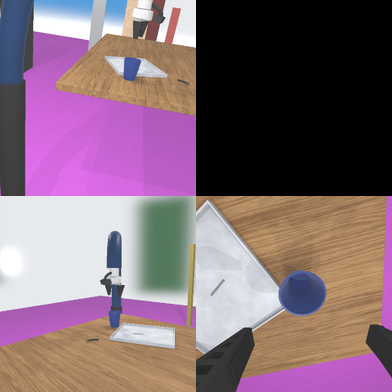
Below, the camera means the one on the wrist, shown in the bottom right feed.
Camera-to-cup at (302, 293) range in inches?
8.9 in.
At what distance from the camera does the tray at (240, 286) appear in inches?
About 9.1 in from the camera.
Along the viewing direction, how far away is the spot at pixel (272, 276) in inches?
Its depth is about 9.0 in.
